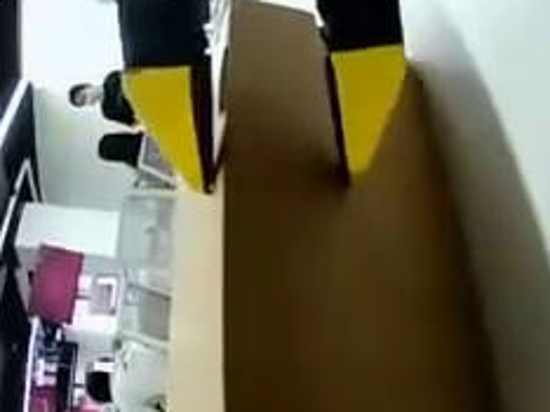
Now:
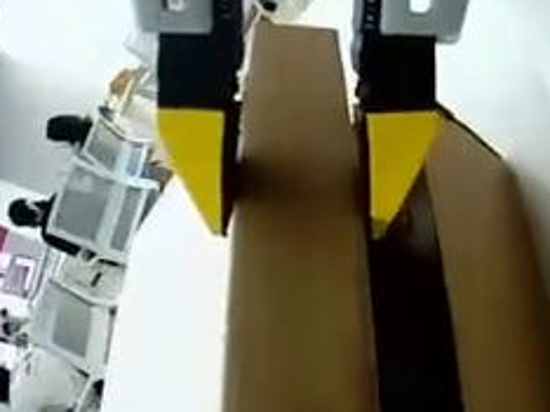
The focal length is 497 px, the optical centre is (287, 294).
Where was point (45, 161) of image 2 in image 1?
[109, 182]
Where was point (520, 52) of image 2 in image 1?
out of view
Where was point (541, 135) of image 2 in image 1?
[428, 35]
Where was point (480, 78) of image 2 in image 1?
out of view
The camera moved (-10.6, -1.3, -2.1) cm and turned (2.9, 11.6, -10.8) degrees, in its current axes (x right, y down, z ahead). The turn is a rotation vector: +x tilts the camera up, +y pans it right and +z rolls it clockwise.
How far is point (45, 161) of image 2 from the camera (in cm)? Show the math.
Same point in image 1: (109, 182)
Lens distortion: too large to triangulate
Depth by eye ≈ 538.8 cm
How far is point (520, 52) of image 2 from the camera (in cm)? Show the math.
Same point in image 1: out of view, so can't triangulate
Depth by eye ≈ 28.8 cm
